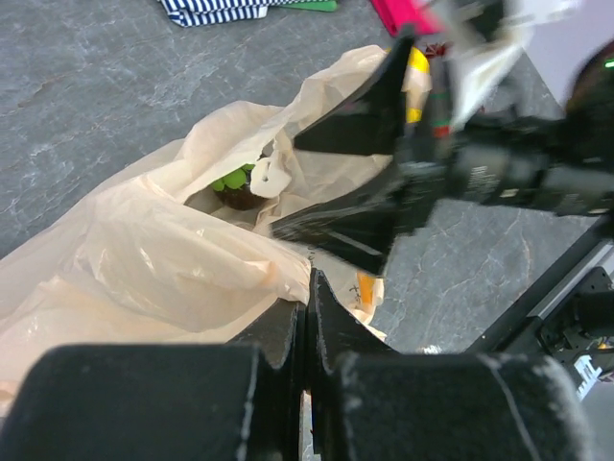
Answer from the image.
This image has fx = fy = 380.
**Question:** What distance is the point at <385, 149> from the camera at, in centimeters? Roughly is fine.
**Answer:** around 30 cm

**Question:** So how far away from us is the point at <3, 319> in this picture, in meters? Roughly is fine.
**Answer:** around 0.28 m

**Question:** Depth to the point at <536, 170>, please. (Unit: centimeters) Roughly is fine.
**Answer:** around 21 cm

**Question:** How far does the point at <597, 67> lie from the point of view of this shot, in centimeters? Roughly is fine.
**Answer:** around 18 cm

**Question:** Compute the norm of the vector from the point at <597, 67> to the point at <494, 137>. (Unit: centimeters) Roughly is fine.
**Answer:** around 5 cm

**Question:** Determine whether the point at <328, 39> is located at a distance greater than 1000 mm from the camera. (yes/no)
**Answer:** no

